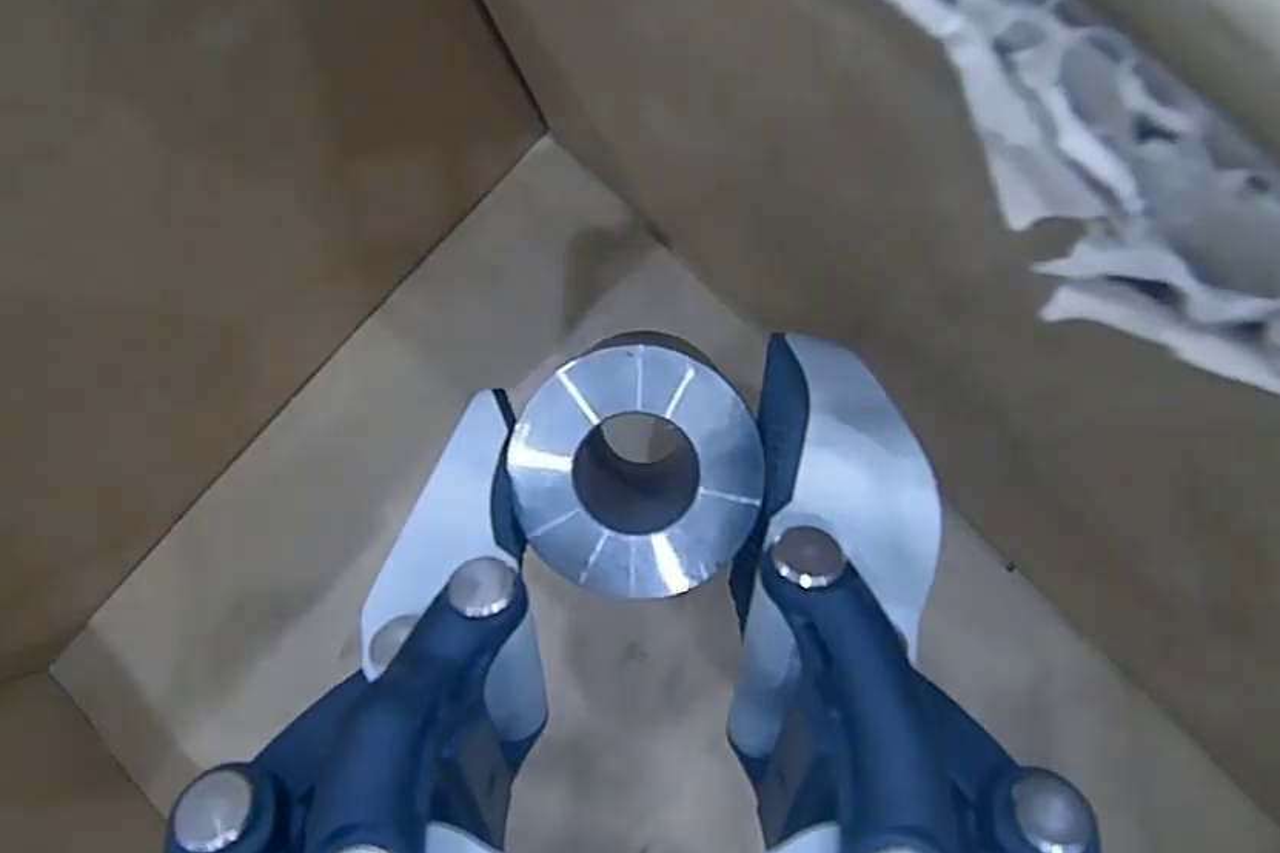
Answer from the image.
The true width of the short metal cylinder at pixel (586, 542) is 4 centimetres.
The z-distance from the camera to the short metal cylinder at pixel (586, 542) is 11 centimetres.
